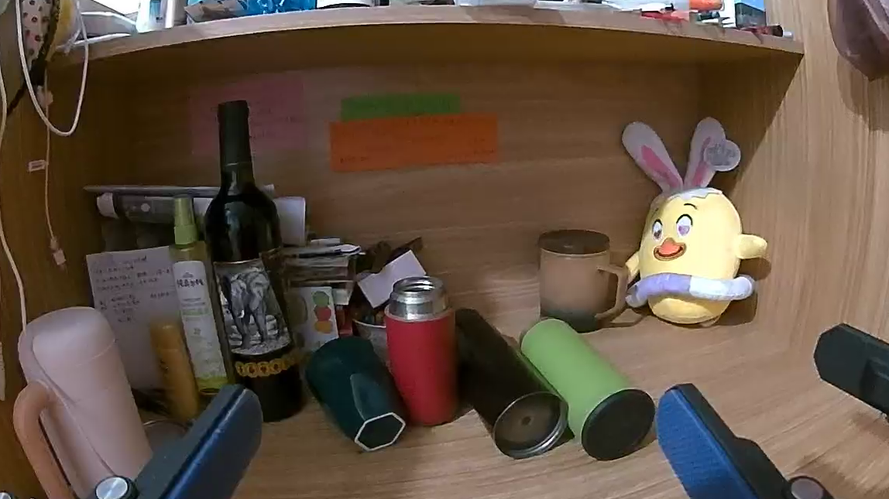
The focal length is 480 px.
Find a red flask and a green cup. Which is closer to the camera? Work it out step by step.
Red flask: at (419, 316), depth ≈ 38.7 cm
Green cup: at (608, 411), depth ≈ 33.2 cm
Comparison: 33.2 < 38.7
Closer to the camera: green cup
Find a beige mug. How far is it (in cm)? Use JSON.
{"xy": [574, 258], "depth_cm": 55.6}
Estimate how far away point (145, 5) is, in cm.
34.0
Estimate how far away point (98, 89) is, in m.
0.377
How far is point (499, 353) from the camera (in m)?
0.426
